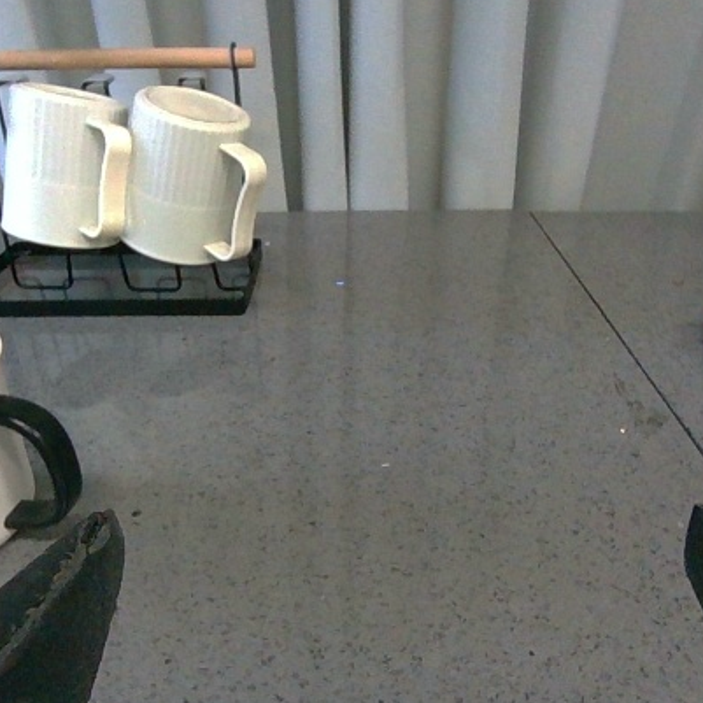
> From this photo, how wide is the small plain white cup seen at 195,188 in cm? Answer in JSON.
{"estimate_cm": 8.5}
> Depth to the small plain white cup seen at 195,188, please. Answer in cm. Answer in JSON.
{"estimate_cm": 44.5}
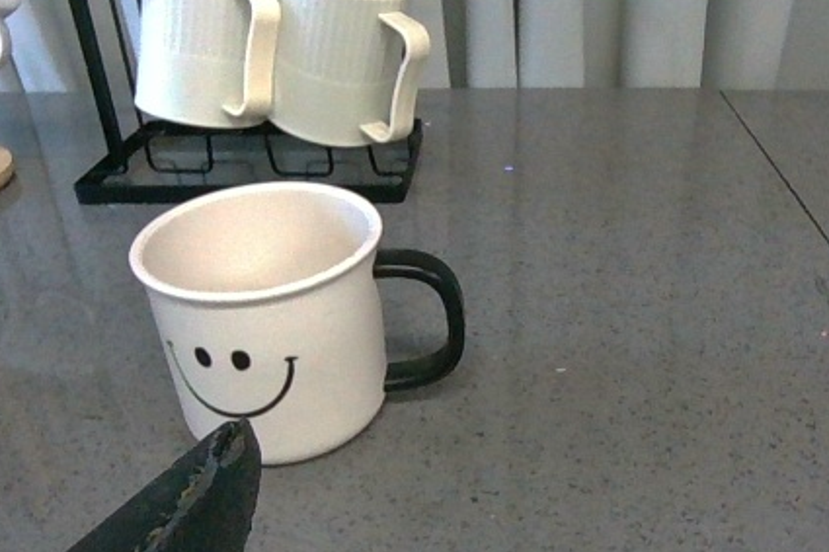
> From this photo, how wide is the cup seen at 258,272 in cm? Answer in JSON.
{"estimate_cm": 11.1}
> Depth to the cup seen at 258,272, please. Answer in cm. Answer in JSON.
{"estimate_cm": 34.8}
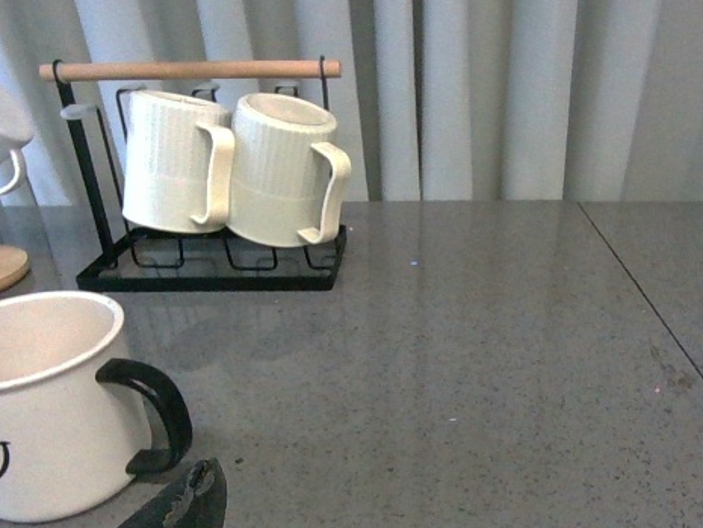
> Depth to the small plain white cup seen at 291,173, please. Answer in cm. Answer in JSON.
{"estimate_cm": 44.2}
